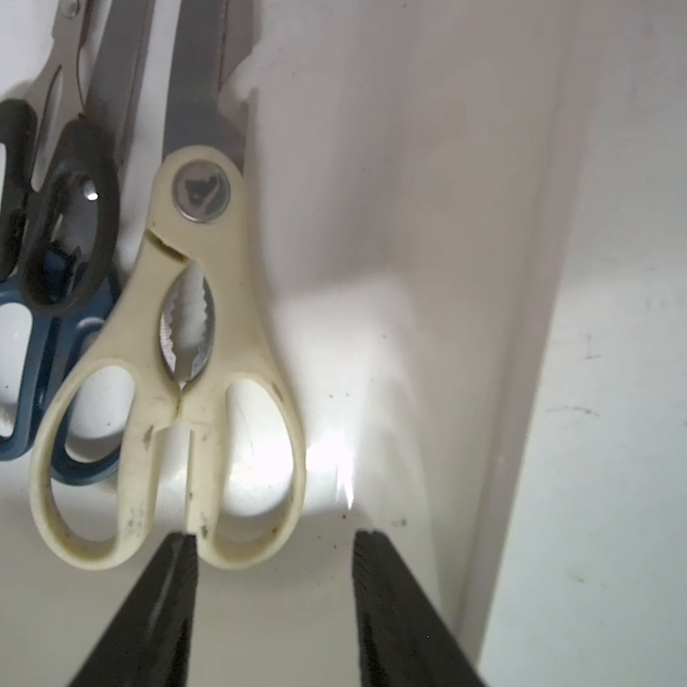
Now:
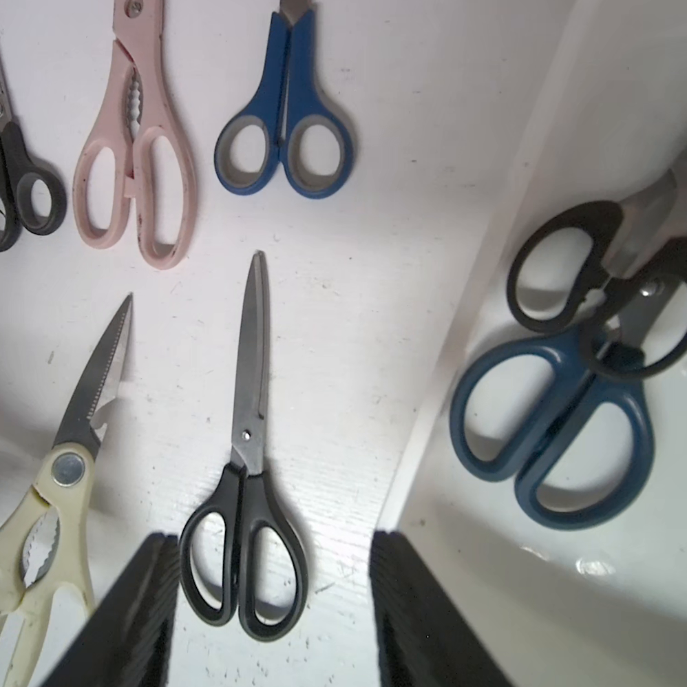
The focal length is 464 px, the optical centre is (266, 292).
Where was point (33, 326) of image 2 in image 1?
out of view
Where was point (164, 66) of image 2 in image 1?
out of view
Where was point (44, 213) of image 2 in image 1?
out of view
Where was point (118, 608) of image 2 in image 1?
on the gripper
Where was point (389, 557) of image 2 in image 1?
on the gripper
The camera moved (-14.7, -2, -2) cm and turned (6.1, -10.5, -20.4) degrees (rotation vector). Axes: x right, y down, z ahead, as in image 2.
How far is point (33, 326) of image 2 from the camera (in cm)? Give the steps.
Same point in image 1: out of view, so can't triangulate
Estimated depth ≈ 27.4 cm
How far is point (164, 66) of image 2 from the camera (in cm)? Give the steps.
Same point in image 1: out of view, so can't triangulate
Estimated depth ≈ 23.9 cm
